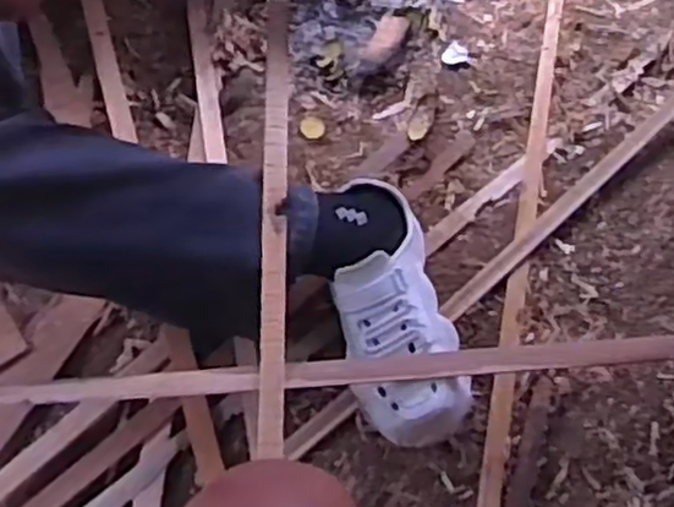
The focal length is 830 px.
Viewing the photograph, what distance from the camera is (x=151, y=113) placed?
102.1 cm

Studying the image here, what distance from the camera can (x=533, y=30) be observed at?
1019mm

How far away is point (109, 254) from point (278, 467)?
341 mm

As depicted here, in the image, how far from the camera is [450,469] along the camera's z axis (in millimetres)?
820

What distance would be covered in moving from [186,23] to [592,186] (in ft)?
1.80

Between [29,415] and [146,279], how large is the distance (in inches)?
9.12

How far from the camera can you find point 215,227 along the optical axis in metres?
0.76

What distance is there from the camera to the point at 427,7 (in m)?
1.06

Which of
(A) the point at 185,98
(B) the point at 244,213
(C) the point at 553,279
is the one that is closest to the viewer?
(B) the point at 244,213

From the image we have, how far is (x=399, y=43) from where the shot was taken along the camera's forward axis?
1032 millimetres

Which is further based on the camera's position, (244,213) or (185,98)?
(185,98)

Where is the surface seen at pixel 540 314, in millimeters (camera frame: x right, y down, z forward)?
(214, 64, 860)

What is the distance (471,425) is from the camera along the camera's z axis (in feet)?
2.75

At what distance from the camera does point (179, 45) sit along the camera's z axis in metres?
1.06

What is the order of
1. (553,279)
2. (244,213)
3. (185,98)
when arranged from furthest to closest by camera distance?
(185,98)
(553,279)
(244,213)

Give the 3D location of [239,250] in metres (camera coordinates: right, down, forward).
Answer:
(-0.084, -0.004, 0.767)

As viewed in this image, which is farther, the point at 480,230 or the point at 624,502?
the point at 480,230

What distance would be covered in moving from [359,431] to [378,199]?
0.23 m

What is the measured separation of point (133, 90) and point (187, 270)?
1.192ft

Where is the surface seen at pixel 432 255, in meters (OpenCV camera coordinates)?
(0.106, 0.002, 0.910)

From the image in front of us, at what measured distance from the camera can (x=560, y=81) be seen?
0.97m

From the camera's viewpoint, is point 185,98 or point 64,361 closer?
point 64,361

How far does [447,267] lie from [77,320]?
0.39 m
